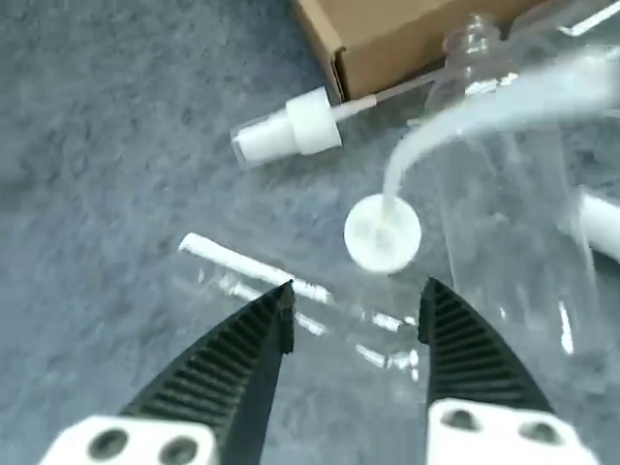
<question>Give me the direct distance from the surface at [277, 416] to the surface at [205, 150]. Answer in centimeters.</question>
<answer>Approximately 12 cm</answer>
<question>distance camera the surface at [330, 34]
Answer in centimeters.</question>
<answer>Approximately 15 cm</answer>
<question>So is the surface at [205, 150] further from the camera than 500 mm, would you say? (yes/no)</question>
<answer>No</answer>
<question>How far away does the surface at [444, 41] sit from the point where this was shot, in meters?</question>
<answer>Approximately 0.16 m</answer>
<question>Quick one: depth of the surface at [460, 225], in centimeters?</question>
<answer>Approximately 17 cm</answer>
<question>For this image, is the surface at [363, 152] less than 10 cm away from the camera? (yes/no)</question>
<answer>No</answer>
